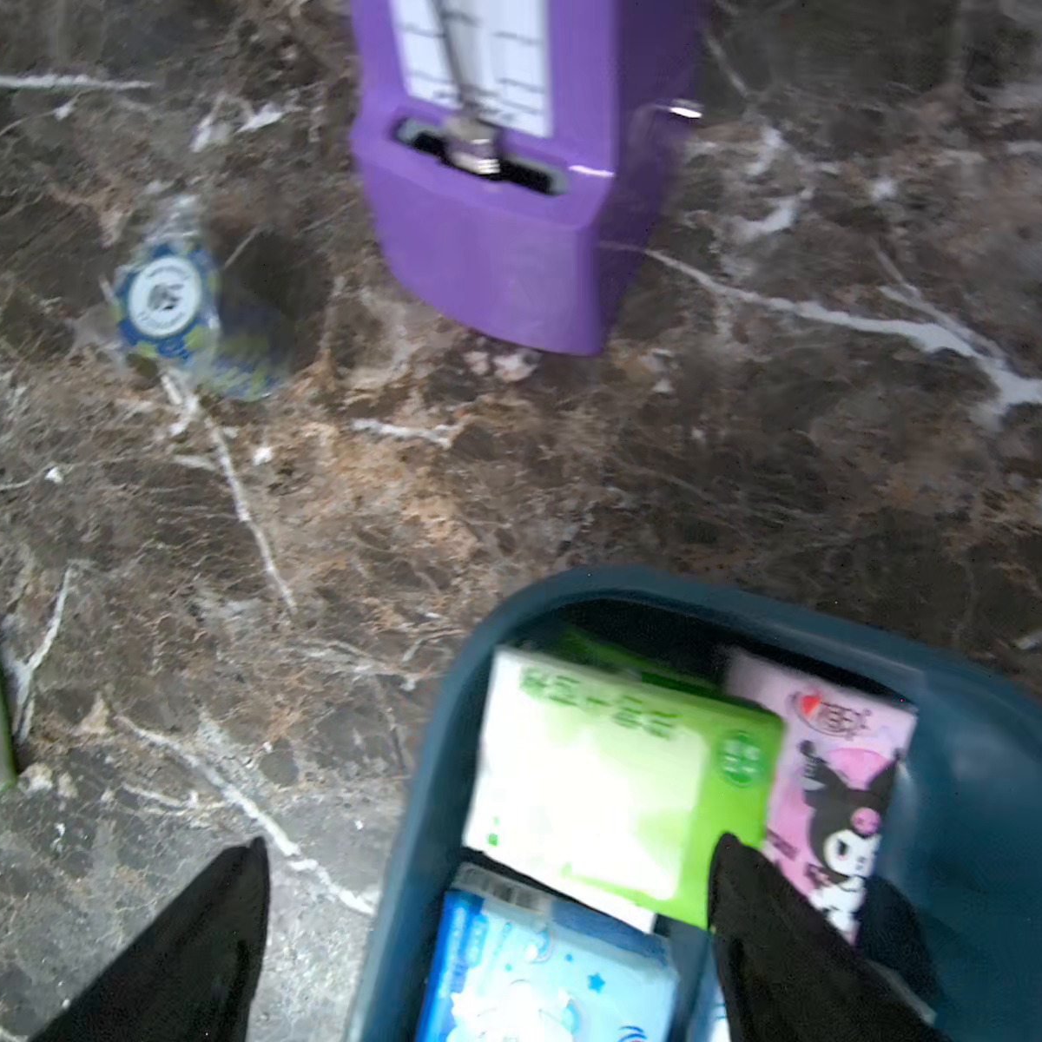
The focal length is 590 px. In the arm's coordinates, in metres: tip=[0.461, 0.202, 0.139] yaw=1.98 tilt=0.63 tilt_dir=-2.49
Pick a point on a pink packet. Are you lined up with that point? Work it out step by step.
Pink packet: at (845, 728)
Going straight down, the gripper lands at: (524, 780)
Gap right in the picture ≈ 0.088 m
Gap up in the picture ≈ 0.010 m
Picture right, in the arm's axes = (cos(yaw), sin(yaw)) = (cos(1.98), sin(1.98)) = (-0.398, 0.917)
Picture up, in the arm's axes = (-sin(yaw), cos(yaw)) = (-0.917, -0.398)
Move = gap right × picture right + gap up × picture up = 0.088 × (-0.398, 0.917) + 0.010 × (-0.917, -0.398) = (-0.044, 0.077) m
Goal = tip + move = (0.461, 0.202) + (-0.044, 0.077) = (0.417, 0.279) m
Distance to move = √((-0.044)² + 0.077²) = 0.089 m
Lined up (within 0.02 m)? 0.089 ≥ 0.02, so no
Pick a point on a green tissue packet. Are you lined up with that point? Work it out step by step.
Green tissue packet: at (624, 772)
Going straight down, the gripper lands at: (524, 780)
Gap right in the picture ≈ 0.025 m
Gap up in the picture ≈ 0.003 m
Picture right, in the arm's axes = (cos(yaw), sin(yaw)) = (cos(1.98), sin(1.98)) = (-0.398, 0.917)
Picture up, in the arm's axes = (-sin(yaw), cos(yaw)) = (-0.917, -0.398)
Move = gap right × picture right + gap up × picture up = 0.025 × (-0.398, 0.917) + 0.003 × (-0.917, -0.398) = (-0.013, 0.022) m
Goal = tip + move = (0.461, 0.202) + (-0.013, 0.022) = (0.448, 0.224) m
Distance to move = √((-0.013)² + 0.022²) = 0.026 m
Lined up (within 0.02 m)? 0.026 ≥ 0.02, so no
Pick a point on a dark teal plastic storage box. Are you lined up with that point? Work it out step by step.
Dark teal plastic storage box: at (1012, 862)
Going straight down, the gripper lands at: (524, 780)
Gap right in the picture ≈ 0.123 m
Gap up in the picture ≈ -0.018 m
Picture right, in the arm's axes = (cos(yaw), sin(yaw)) = (cos(1.98), sin(1.98)) = (-0.398, 0.917)
Picture up, in the arm's axes = (-sin(yaw), cos(yaw)) = (-0.917, -0.398)
Move = gap right × picture right + gap up × picture up = 0.123 × (-0.398, 0.917) + (-0.018) × (-0.917, -0.398) = (-0.032, 0.120) m
Goal = tip + move = (0.461, 0.202) + (-0.032, 0.120) = (0.429, 0.322) m
Distance to move = √((-0.032)² + 0.120²) = 0.124 m
Lined up (within 0.02 m)? 0.124 ≥ 0.02, so no
